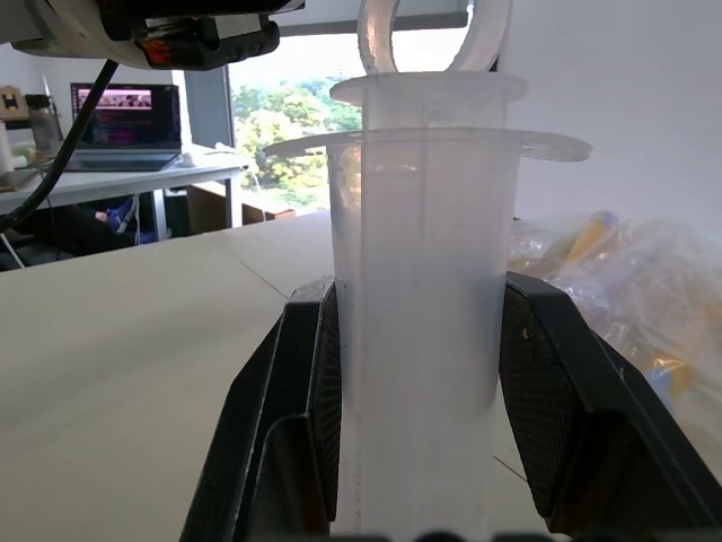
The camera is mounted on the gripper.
### How far away from the viewer does point [368, 512] sit? Give it in m. No need to be exact. Just the number.
0.10

### Give me the depth of the syringe located at [422, 282]. Give it in m. No need to be exact. Just the number.
0.08

### Which sits further from the lens, point [570, 373] or point [157, 43]?
point [157, 43]

### What is the direct line distance between point [570, 373] and the syringe located at [422, 282]? Give it in m. No need to be exact. Just the number.
0.03

### Let me know the depth of point [369, 481]. Give it in m. No need to be exact. Just the number.
0.10

### Tell me the distance from the viewpoint to point [554, 243]. Give it in m. No need to be exact. Just the number.
0.44

